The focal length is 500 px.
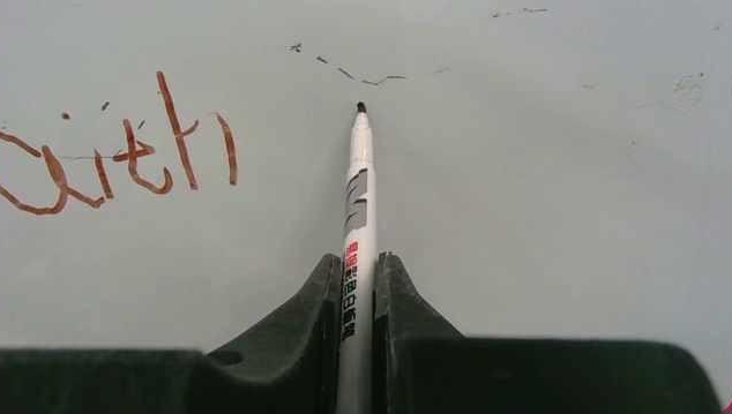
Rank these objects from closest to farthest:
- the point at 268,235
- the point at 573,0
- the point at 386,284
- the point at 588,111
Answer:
the point at 386,284
the point at 573,0
the point at 588,111
the point at 268,235

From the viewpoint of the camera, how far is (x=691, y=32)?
0.18 meters

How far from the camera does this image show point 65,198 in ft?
0.69

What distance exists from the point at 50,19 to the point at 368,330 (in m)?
0.16

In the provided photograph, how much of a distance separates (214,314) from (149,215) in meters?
0.06

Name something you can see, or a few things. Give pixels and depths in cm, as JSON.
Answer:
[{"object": "white marker", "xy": [357, 225], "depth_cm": 15.2}]

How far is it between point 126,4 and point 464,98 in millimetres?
125

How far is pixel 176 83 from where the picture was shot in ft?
0.62

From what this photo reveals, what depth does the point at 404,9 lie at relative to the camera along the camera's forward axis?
0.18 metres

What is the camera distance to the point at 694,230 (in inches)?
8.93

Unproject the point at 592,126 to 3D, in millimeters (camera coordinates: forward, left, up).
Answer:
(199, -92, 33)

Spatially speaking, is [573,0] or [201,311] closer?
[573,0]

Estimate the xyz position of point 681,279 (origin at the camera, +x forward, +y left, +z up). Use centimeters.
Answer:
(24.2, -15.8, -3.6)

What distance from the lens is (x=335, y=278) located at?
0.394 feet

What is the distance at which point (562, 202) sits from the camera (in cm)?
21.6

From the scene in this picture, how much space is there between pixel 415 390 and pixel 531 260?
213 millimetres

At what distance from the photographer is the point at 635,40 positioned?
183 millimetres

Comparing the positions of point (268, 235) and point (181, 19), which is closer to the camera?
point (181, 19)
